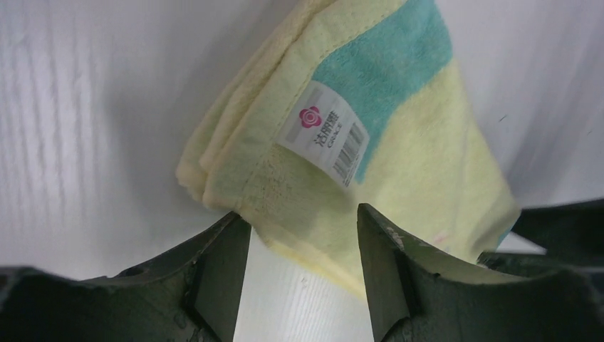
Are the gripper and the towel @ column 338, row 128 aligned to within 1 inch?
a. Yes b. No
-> b.
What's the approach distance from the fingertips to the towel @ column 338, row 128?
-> 2.2 centimetres
